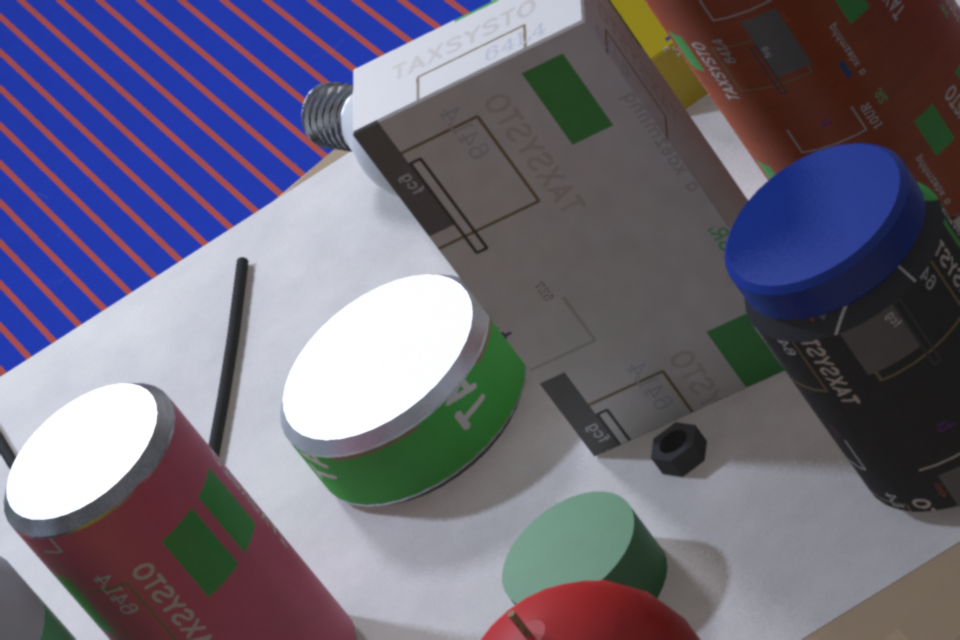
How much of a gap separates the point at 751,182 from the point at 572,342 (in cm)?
12.9

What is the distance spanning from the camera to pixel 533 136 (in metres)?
1.418

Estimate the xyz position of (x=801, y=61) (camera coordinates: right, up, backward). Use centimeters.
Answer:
(10.4, 8.4, -143.9)

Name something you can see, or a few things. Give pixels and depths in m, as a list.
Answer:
- can [401, 391]: 1.527 m
- cylinder [584, 548]: 1.433 m

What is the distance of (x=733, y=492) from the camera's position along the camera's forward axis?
1450mm

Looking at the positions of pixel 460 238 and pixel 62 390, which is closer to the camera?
pixel 460 238

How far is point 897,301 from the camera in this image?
1.331m

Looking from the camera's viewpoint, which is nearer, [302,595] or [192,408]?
[302,595]

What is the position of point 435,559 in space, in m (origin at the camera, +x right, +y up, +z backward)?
(-0.015, -0.081, -1.510)

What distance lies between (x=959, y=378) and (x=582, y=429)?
7.18 inches

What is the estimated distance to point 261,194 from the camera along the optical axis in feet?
10.480

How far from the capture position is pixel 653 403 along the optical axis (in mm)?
1488

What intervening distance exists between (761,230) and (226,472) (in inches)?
8.27

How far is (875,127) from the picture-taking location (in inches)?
57.35

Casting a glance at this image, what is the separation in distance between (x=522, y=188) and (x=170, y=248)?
5.883ft

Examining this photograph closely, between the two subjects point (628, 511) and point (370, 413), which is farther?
point (370, 413)

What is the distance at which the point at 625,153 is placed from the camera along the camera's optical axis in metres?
1.423

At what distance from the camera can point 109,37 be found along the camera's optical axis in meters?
3.480
